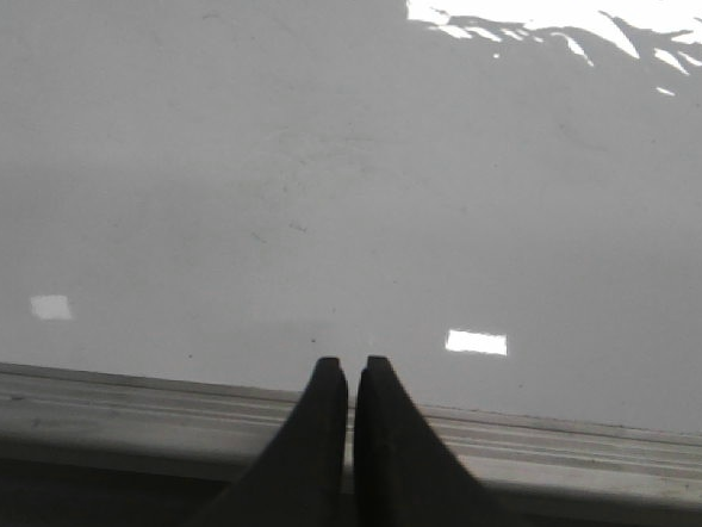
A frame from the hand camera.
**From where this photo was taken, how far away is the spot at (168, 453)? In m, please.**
Its depth is about 0.152 meters.

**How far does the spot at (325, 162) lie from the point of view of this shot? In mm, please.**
The spot at (325, 162) sits about 176 millimeters away.

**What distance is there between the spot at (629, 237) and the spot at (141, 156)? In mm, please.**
I'd say 144 millimeters.

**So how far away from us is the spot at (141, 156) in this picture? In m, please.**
Approximately 0.171 meters.

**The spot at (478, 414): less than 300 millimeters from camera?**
Yes.

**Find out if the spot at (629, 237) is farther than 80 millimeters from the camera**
Yes.

